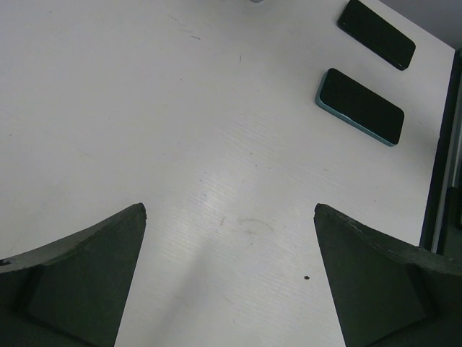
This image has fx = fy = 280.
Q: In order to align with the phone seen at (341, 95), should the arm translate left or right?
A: right
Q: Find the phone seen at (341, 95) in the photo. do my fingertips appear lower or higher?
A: lower
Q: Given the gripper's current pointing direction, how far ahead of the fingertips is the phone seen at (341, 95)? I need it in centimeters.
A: 27.9
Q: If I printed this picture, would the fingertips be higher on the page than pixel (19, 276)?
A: yes
